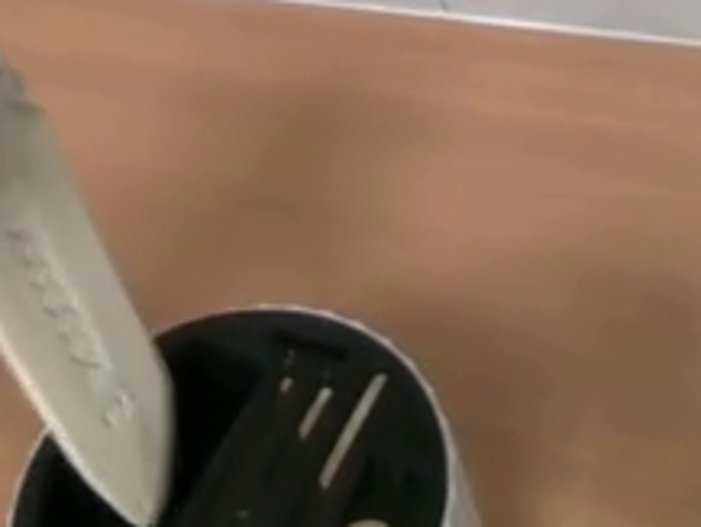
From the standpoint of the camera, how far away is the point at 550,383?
1.967 feet

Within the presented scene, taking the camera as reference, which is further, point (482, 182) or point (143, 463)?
point (482, 182)

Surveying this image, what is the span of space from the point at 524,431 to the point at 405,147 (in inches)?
10.16

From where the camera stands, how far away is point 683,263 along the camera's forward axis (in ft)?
2.09

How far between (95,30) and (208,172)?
260 millimetres

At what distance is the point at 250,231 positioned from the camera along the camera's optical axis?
737 millimetres

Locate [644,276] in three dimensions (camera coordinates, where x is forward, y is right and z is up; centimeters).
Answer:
(63.6, 17.3, -0.6)

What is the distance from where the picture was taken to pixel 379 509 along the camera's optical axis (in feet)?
1.12

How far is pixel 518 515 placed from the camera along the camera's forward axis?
550 mm

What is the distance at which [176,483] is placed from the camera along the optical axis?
364mm

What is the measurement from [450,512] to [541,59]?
0.53 meters

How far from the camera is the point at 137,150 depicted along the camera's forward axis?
0.83 m

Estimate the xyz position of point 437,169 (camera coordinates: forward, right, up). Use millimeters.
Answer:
(737, 60, 66)

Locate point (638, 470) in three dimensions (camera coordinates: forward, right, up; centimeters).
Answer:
(55.4, 14.5, -10.4)

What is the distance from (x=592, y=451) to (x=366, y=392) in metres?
0.24

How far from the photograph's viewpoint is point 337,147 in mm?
780

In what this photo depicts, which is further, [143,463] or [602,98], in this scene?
[602,98]

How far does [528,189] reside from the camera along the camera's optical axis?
706 mm

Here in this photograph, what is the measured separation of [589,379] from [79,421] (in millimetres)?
349

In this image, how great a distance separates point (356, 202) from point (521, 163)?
116mm
